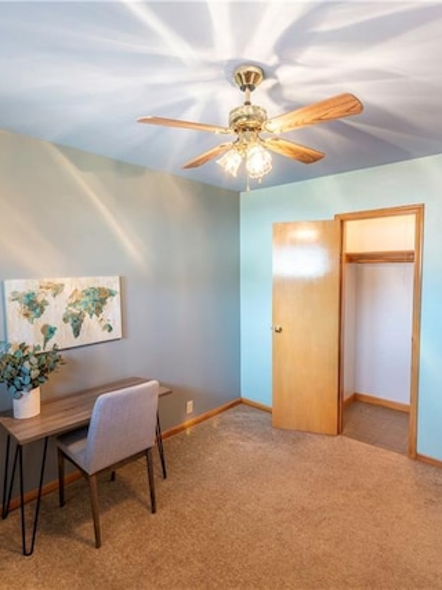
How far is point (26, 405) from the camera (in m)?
2.06
